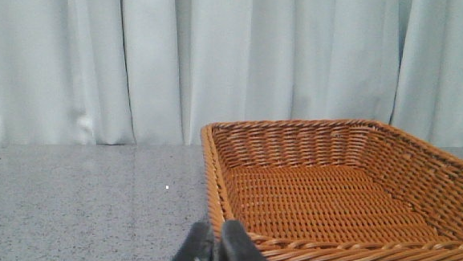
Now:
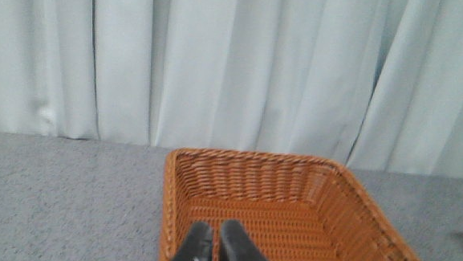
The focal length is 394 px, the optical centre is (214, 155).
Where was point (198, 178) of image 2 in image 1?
[235, 150]
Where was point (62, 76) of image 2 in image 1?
[97, 82]
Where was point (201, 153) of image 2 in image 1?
[235, 125]
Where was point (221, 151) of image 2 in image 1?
[255, 122]
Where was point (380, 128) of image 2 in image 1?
[415, 100]
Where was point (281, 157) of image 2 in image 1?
[316, 122]
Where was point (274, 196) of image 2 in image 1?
[315, 162]
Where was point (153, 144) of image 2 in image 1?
[187, 143]
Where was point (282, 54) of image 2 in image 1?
[303, 38]
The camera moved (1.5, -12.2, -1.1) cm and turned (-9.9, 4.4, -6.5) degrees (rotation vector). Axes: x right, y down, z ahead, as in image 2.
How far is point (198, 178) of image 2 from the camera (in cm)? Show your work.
Same point in image 1: (235, 150)
Lens distortion: small
Corrected for the turn = (235, 150) rotated by (9.9, -4.4, 6.5) degrees = (209, 82)
Parallax in y = 82 − 178 = -96 px
Pixels from centre = 82 − 155 = -73 px
Depth = (focal length × move down − pixels from centre × move ahead) ÷ parallax = (394 × (-12.2) − (-73) × (-1.1)) ÷ (-96) = (-4806.8 − 80.3) ÷ (-96) = -4887.1 ÷ (-96) = 50.9 cm
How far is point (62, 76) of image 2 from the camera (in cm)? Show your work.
Same point in image 1: (97, 82)
Lens distortion: small
Corrected for the turn = (97, 82) rotated by (9.9, -4.4, 6.5) degrees = (70, -10)
Parallax in y = -10 − 76 = -86 px
Pixels from centre = -10 − 155 = -165 px
Depth = (focal length × move down − pixels from centre × move ahead) ÷ parallax = (394 × (-12.2) − (-165) × (-1.1)) ÷ (-86) = (-4806.8 − 181.5) ÷ (-86) = -4988.3 ÷ (-86) = 58.0 cm
